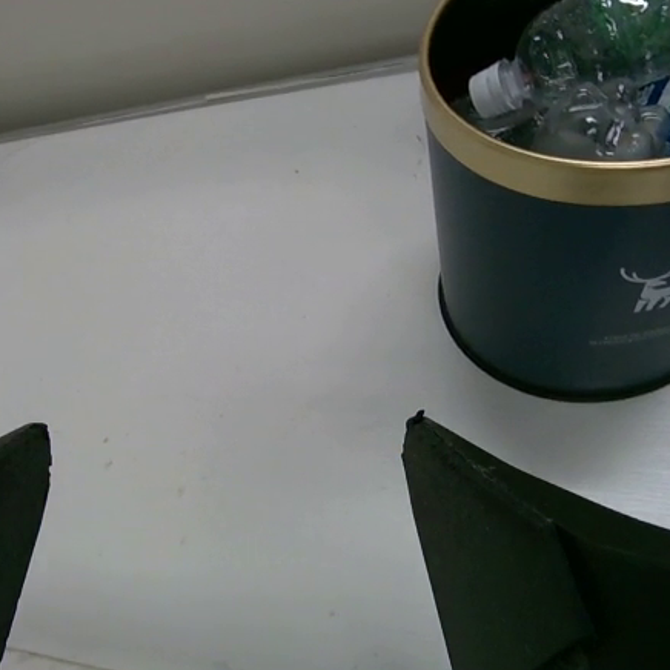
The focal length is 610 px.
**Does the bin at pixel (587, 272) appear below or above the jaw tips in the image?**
Above.

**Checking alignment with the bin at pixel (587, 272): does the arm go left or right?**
Right.

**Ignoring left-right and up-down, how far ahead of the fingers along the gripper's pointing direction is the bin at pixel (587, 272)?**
0.182 m.

